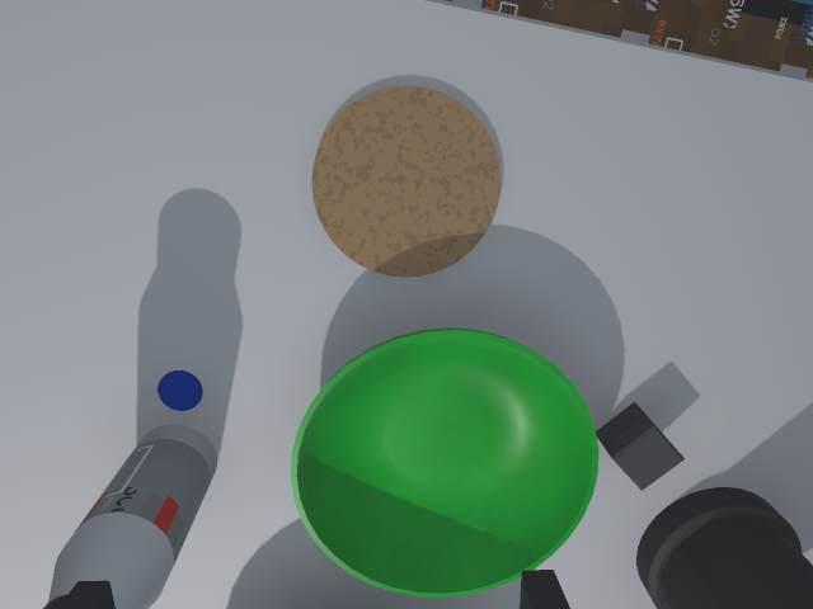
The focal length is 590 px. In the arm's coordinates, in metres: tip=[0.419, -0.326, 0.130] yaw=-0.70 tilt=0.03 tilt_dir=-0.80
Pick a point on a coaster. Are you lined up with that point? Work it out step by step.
Coaster: pixel (405, 182)
Where the gripper would land: (350, 333)
Offset right in the picture ≈ 0.029 m
Offset up in the picture ≈ 0.077 m
Picture right, in the arm's axes = (cos(yaw), sin(yaw)) = (cos(-0.70), sin(-0.70)) = (0.765, -0.644)
Picture up, in the arm's axes = (-sin(yaw), cos(yaw)) = (0.644, 0.765)
Move = offset right × picture right + offset up × picture up = 0.029 × (0.765, -0.644) + 0.077 × (0.644, 0.765) = (0.072, 0.040) m
Target = tip + move = (0.419, -0.326) + (0.072, 0.040) = (0.491, -0.286) m
Distance to move = √(0.072² + 0.040²) = 0.082 m
Lined up (within 0.02 m)? 0.082 ≥ 0.02, so no
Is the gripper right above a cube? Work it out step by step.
Cube: pixel (638, 447)
Where the gripper would land: (350, 333)
Offset right in the picture ≈ 0.144 m
Offset up in the picture ≈ -0.056 m
Picture right, in the arm's axes = (cos(yaw), sin(yaw)) = (cos(-0.70), sin(-0.70)) = (0.765, -0.644)
Picture up, in the arm's axes = (-sin(yaw), cos(yaw)) = (0.644, 0.765)
Move = offset right × picture right + offset up × picture up = 0.144 × (0.765, -0.644) + (-0.056) × (0.644, 0.765) = (0.074, -0.136) m
Target = tip + move = (0.419, -0.326) + (0.074, -0.136) = (0.493, -0.462) m
Distance to move = √(0.074² + (-0.136)²) = 0.155 m
Lined up (within 0.02 m)? 0.155 ≥ 0.02, so no
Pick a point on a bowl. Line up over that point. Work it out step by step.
Bowl: pixel (443, 463)
Where the gripper would land: (350, 333)
Offset right in the picture ≈ 0.048 m
Offset up in the picture ≈ -0.077 m
Picture right, in the arm's axes = (cos(yaw), sin(yaw)) = (cos(-0.70), sin(-0.70)) = (0.765, -0.644)
Picture up, in the arm's axes = (-sin(yaw), cos(yaw)) = (0.644, 0.765)
Move = offset right × picture right + offset up × picture up = 0.048 × (0.765, -0.644) + (-0.077) × (0.644, 0.765) = (-0.013, -0.090) m
Target = tip + move = (0.419, -0.326) + (-0.013, -0.090) = (0.406, -0.416) m
Distance to move = √((-0.013)² + (-0.090)²) = 0.091 m
Lined up before the move (within 0.02 m)? 0.091 ≥ 0.02, so no
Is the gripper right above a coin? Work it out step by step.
Coin: pixel (179, 390)
Where the gripper would land: (350, 333)
Offset right in the picture ≈ -0.090 m
Offset up in the picture ≈ -0.027 m
Picture right, in the arm's axes = (cos(yaw), sin(yaw)) = (cos(-0.70), sin(-0.70)) = (0.765, -0.644)
Picture up, in the arm's axes = (-sin(yaw), cos(yaw)) = (0.644, 0.765)
Move = offset right × picture right + offset up × picture up = -0.090 × (0.765, -0.644) + (-0.027) × (0.644, 0.765) = (-0.086, 0.037) m
Target = tip + move = (0.419, -0.326) + (-0.086, 0.037) = (0.333, -0.289) m
Distance to move = √((-0.086)² + 0.037²) = 0.094 m
Lined up (within 0.02 m)? 0.094 ≥ 0.02, so no
